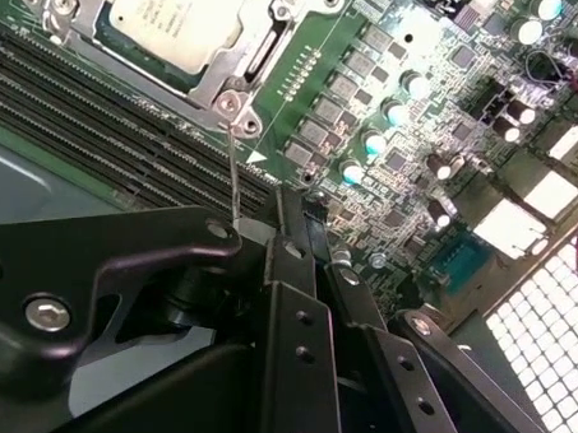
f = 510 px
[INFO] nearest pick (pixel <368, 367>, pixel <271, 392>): pixel <271, 392>
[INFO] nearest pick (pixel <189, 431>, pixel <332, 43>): pixel <189, 431>
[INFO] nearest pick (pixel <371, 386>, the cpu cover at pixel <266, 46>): pixel <371, 386>
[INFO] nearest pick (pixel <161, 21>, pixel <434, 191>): pixel <161, 21>
